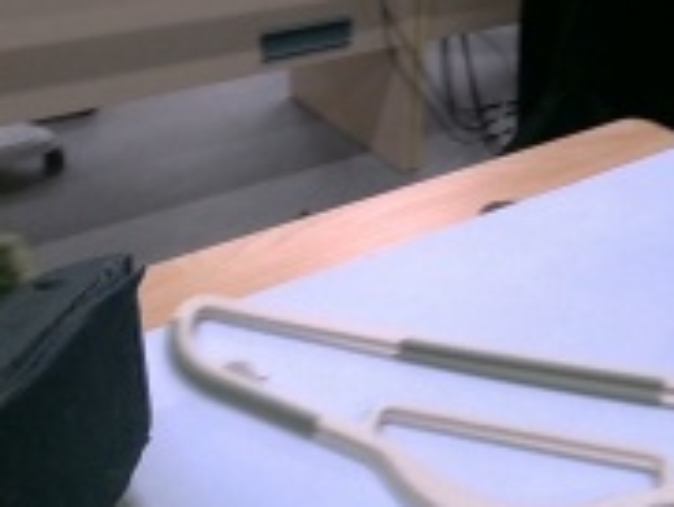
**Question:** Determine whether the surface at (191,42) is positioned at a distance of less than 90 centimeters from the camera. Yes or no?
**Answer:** no

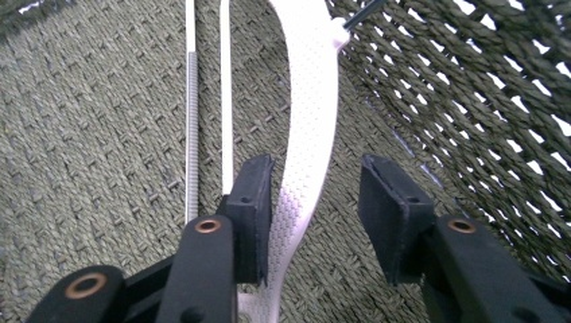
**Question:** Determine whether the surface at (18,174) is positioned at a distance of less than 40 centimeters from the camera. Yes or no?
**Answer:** yes

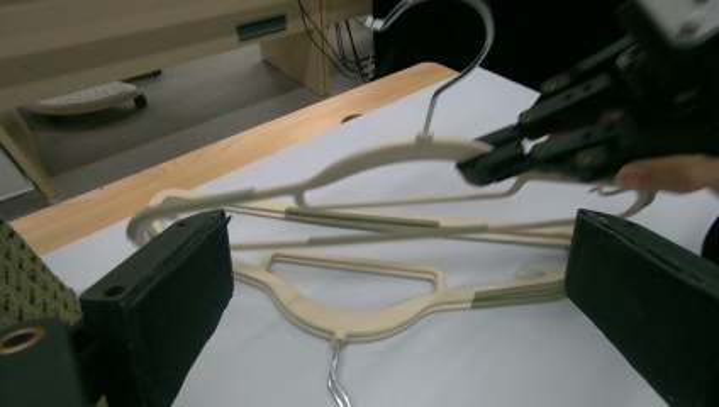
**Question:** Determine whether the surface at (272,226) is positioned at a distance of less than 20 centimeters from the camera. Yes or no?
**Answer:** no

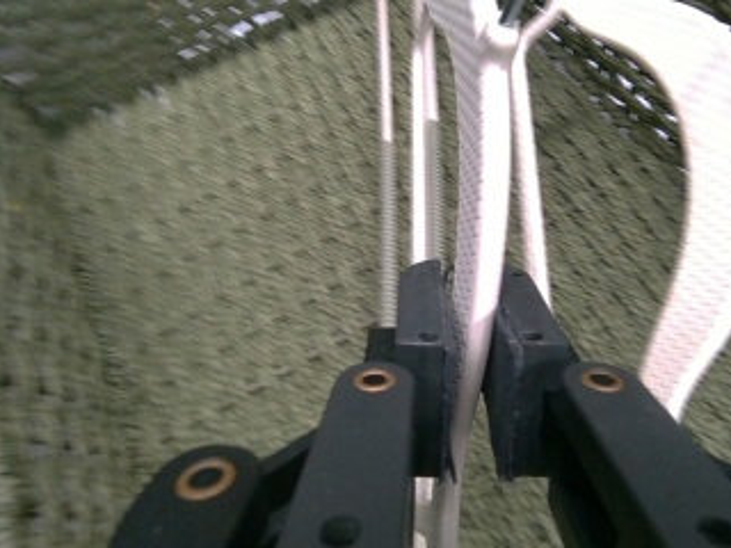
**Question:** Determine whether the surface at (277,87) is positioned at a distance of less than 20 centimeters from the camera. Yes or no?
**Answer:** no

